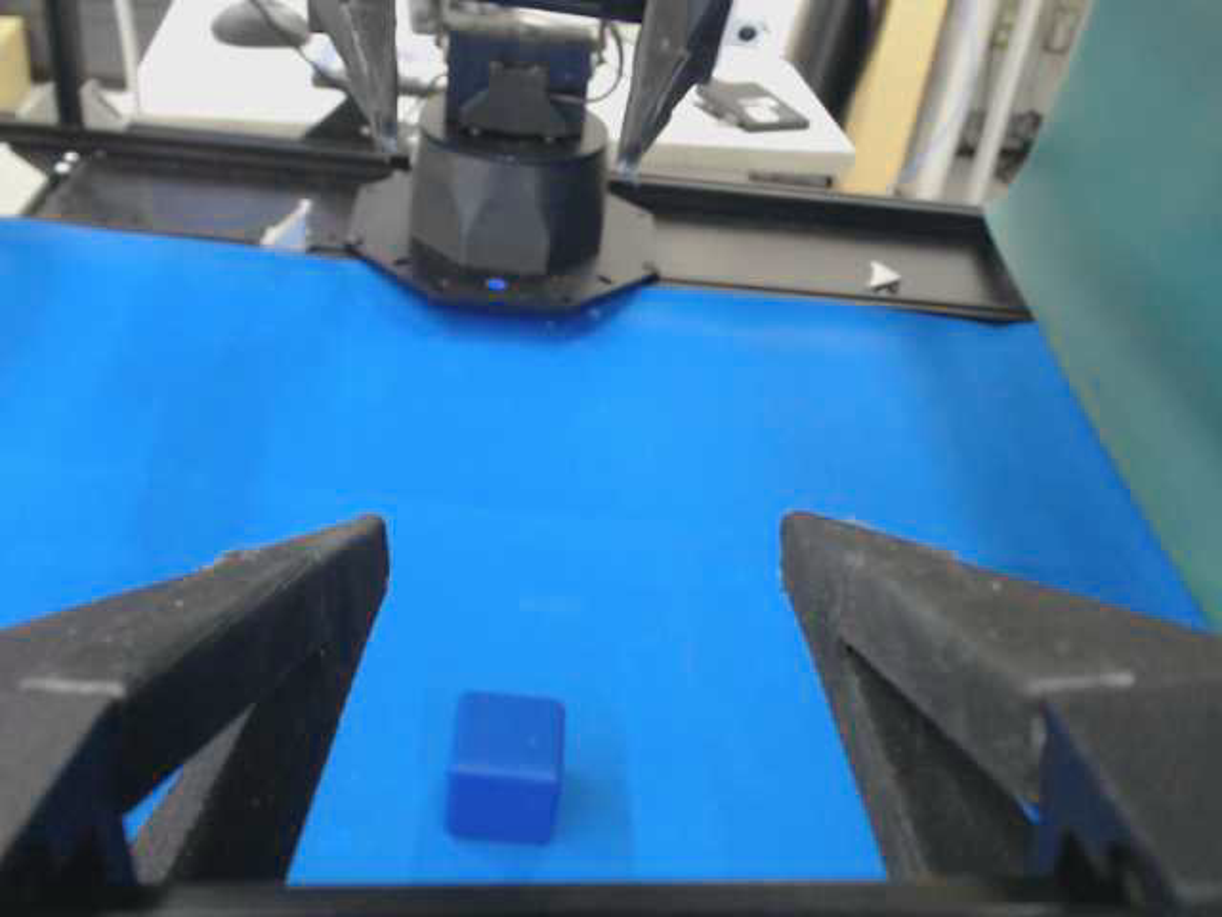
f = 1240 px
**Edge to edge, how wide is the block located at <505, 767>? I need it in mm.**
39

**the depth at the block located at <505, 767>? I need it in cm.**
43.0

